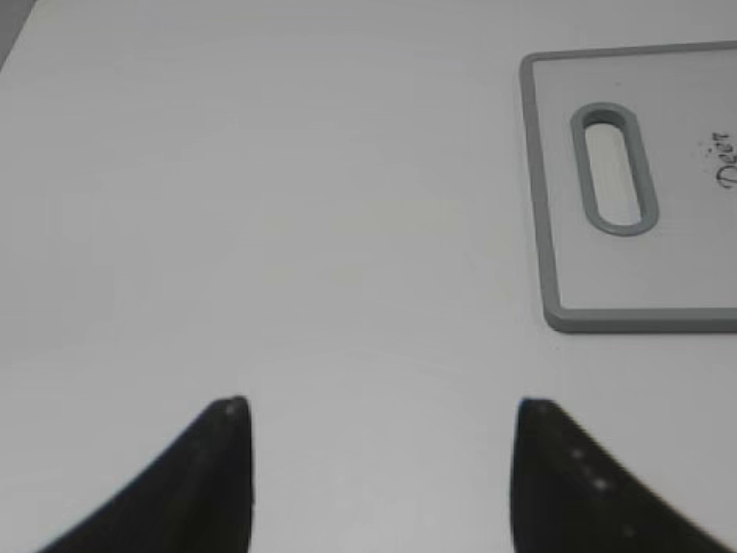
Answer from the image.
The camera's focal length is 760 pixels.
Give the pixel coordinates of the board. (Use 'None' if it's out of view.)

x=690, y=275

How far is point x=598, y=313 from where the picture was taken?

about 0.393 m

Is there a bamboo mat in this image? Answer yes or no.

no

